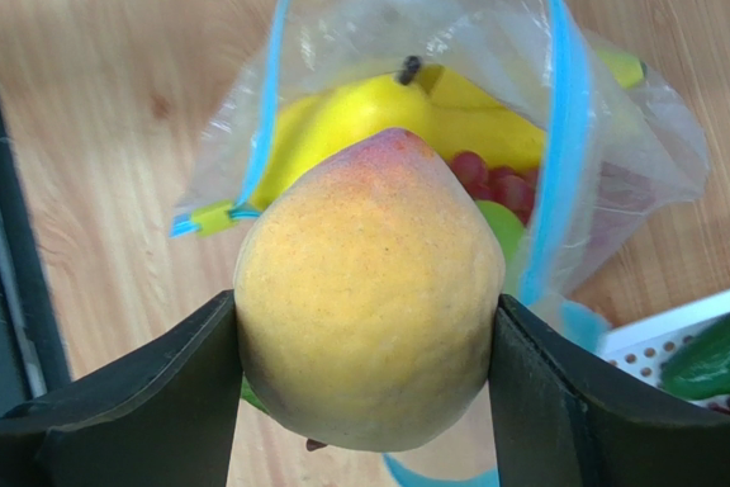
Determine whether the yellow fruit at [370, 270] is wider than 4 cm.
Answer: Yep.
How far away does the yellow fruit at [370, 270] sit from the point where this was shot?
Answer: Somewhere near 12.0 cm.
